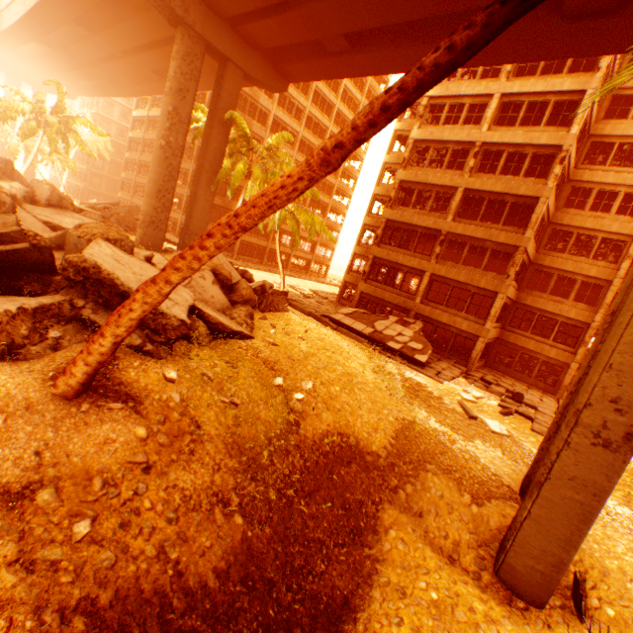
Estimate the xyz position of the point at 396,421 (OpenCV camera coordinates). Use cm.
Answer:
(285, 376, 1131)

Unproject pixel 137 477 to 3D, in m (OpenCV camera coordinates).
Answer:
(-2.96, 2.67, 5.25)

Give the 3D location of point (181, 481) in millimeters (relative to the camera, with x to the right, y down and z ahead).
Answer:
(-2426, 2959, 5688)

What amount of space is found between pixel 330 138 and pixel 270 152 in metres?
22.3

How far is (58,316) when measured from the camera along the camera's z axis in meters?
6.76

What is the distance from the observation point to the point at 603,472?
22.6 feet

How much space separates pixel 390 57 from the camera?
17.6 meters

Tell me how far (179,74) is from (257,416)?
69.1 feet

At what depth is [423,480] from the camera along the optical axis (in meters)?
9.80

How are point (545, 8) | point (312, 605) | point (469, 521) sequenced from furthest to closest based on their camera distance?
point (545, 8), point (469, 521), point (312, 605)

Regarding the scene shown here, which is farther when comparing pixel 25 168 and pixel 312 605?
pixel 25 168

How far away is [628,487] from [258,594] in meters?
15.0

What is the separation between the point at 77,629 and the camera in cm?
364

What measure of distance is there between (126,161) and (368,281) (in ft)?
151

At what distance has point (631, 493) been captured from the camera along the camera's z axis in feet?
39.7

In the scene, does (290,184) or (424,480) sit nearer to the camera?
(290,184)

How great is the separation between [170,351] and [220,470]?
2.86m

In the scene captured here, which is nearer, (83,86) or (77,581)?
(77,581)

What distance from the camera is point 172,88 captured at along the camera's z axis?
18859 millimetres

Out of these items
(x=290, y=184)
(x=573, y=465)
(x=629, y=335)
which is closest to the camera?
(x=290, y=184)

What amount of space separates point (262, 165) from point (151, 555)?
873 inches

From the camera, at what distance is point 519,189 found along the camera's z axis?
64.1ft

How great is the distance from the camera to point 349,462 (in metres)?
9.14
